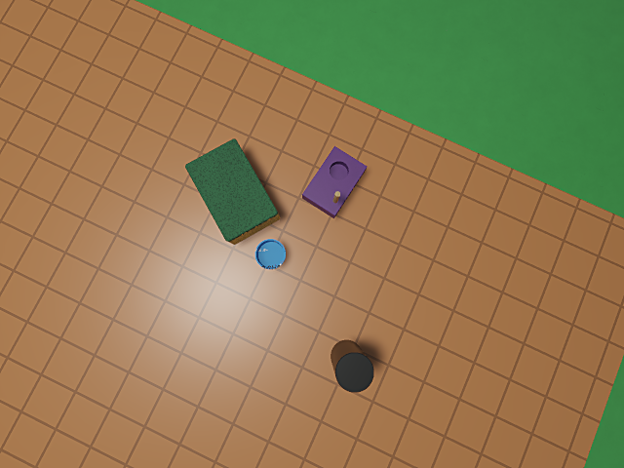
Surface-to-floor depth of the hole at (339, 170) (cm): 1.1 centimetres
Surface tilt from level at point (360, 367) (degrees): 0 degrees
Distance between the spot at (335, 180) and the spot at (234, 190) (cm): 11.5 centimetres
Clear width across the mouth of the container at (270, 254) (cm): 3.2 centimetres
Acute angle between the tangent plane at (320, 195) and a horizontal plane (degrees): 0 degrees
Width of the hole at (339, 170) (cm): 2.2 centimetres
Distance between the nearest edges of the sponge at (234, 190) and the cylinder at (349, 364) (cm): 15.6 centimetres
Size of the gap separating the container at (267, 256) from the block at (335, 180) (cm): 5.9 centimetres
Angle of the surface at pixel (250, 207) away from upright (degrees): 90 degrees
